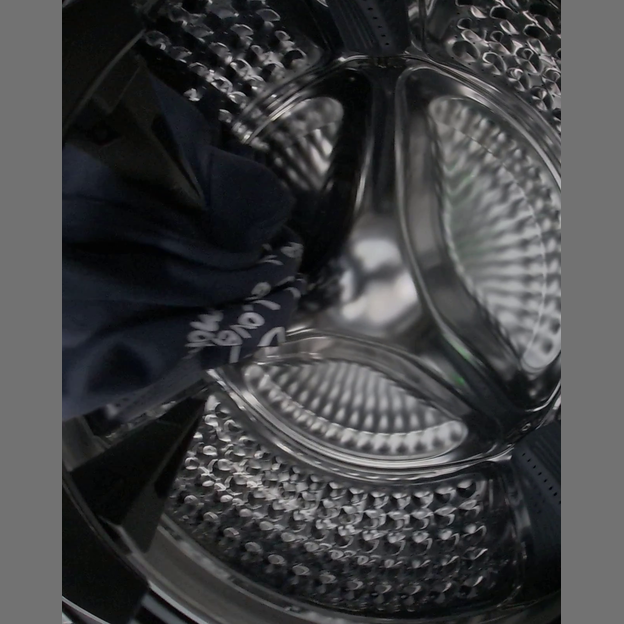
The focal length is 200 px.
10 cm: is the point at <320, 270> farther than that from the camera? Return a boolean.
true
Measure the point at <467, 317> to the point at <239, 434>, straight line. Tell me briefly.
Straight line: 26.7 cm.
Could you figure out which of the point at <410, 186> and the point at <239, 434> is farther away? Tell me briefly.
That would be the point at <239, 434>.
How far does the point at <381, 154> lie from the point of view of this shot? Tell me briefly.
That's 13.4 cm.
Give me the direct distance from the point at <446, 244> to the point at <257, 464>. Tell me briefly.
roughly 28.5 cm
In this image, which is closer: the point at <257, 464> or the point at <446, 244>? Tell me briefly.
That's the point at <446, 244>.
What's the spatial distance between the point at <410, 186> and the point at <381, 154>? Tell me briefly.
Estimated: 3.7 cm.
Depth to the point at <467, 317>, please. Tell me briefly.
Around 13.1 cm.
